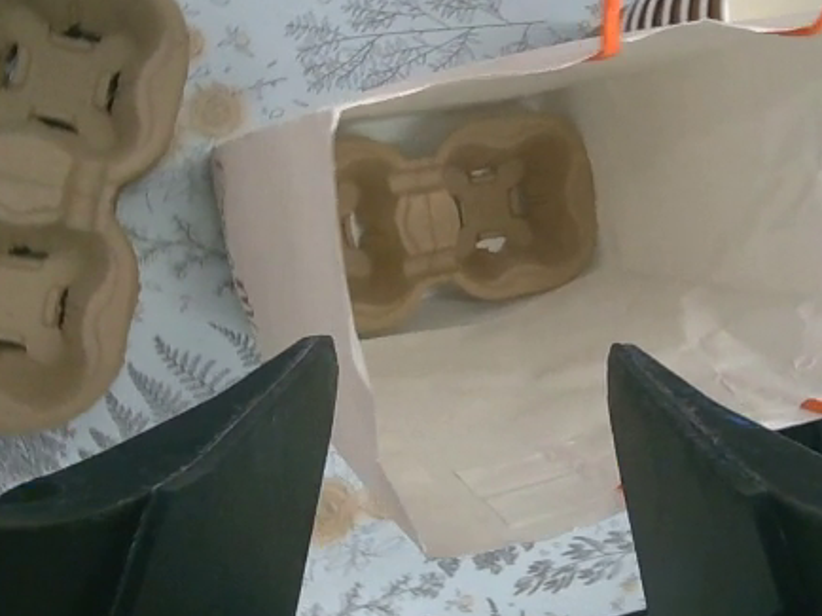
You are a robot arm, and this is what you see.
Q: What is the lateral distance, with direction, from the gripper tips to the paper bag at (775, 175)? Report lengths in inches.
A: The lateral shift required before the jaws line up with the paper bag at (775, 175) is 5.0 in right.
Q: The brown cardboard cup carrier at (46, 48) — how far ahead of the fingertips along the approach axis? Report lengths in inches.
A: Along where the gripper points, the separation between its tips and the brown cardboard cup carrier at (46, 48) is 8.8 in.
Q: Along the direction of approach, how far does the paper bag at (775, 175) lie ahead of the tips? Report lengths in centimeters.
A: Projected onto the approach axis, the distance from the fingertips to the paper bag at (775, 175) comes to 14.9 cm.
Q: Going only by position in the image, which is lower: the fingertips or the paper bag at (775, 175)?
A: The fingertips are lower in the image.
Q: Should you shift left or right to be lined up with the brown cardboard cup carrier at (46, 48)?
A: To reach the brown cardboard cup carrier at (46, 48), the hand has to go left.
